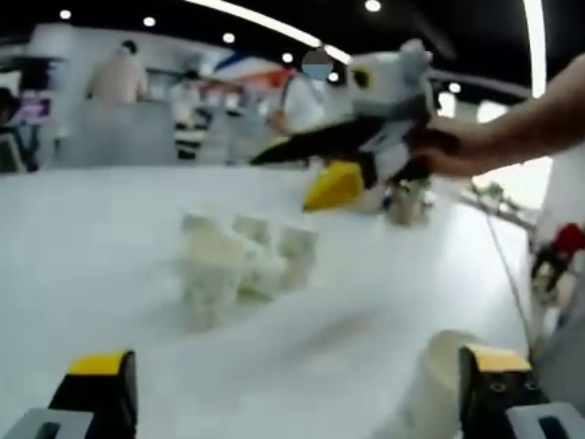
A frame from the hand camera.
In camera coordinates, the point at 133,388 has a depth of 8.4 centimetres.
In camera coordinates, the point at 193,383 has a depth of 20.0 centimetres.
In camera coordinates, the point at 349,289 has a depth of 40.9 centimetres.
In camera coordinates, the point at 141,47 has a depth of 368.7 centimetres.
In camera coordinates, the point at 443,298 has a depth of 42.5 centimetres.
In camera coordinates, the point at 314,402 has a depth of 20.7 centimetres.
